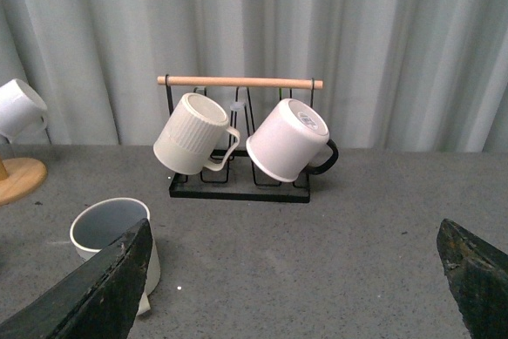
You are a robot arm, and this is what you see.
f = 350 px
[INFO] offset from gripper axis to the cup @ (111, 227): 18.6 centimetres to the left, then 21.9 centimetres down
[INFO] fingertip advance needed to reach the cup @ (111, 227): 23.5 centimetres
